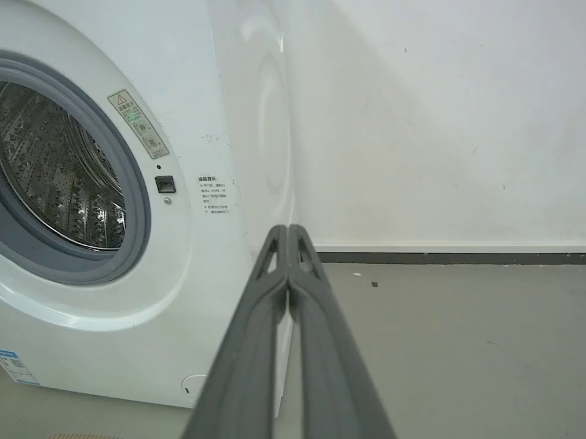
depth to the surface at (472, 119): 75.5 cm
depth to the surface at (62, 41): 30.2 cm
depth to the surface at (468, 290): 85.0 cm
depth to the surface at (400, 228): 91.6 cm
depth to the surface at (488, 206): 85.3 cm
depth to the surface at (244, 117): 36.6 cm
